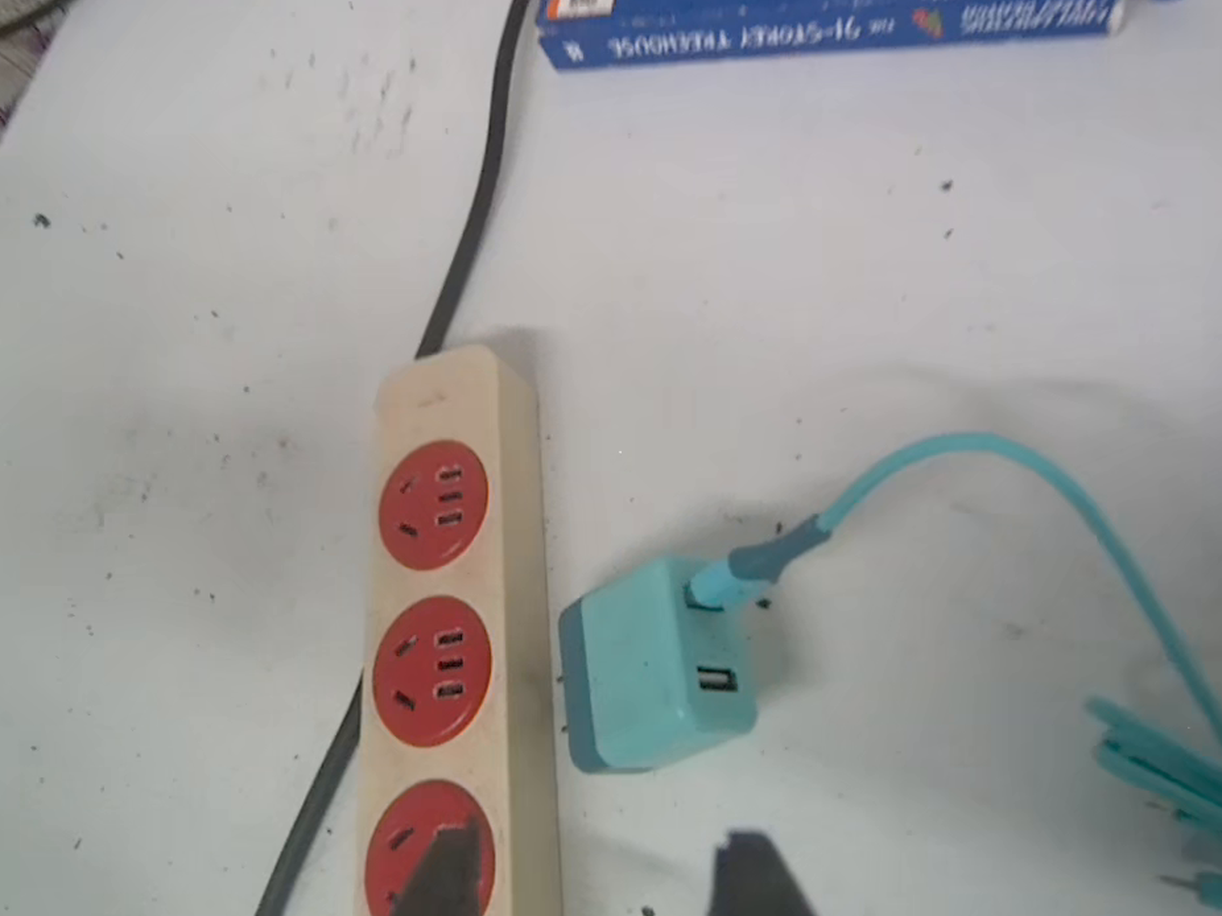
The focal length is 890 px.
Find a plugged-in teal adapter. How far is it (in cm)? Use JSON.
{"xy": [652, 654], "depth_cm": 21.8}
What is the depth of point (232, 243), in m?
0.402
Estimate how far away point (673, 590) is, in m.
0.222
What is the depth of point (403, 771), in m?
0.237
